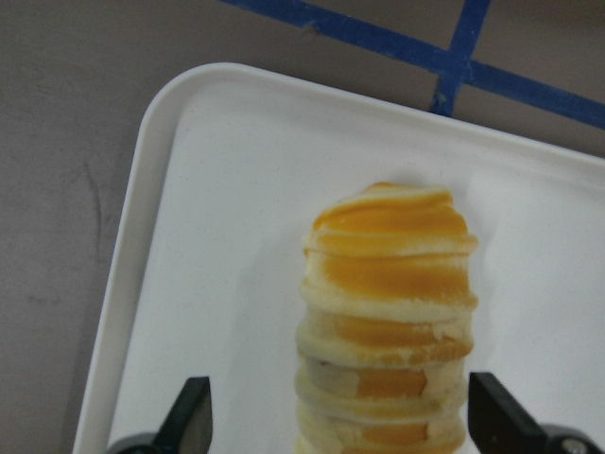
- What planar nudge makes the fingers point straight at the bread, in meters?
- 0.016 metres to the right; 0.027 metres up
